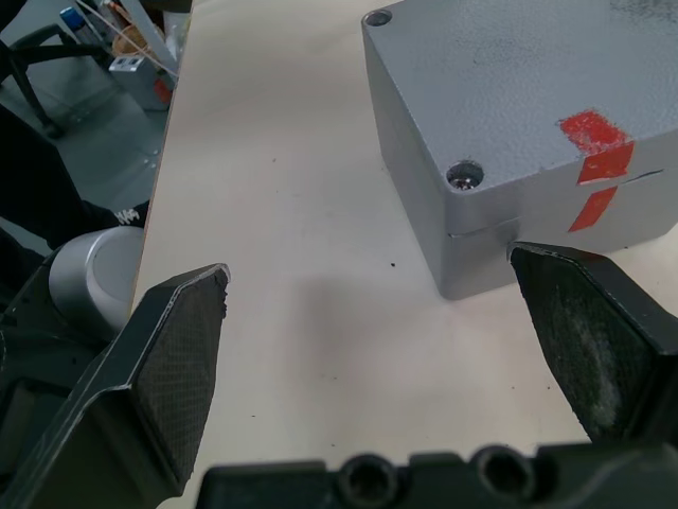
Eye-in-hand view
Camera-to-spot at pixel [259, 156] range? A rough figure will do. 18 centimetres.
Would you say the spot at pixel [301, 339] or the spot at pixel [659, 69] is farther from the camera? The spot at pixel [301, 339].
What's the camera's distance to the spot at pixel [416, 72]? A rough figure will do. 10 centimetres.
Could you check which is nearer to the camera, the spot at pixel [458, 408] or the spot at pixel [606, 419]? The spot at pixel [606, 419].
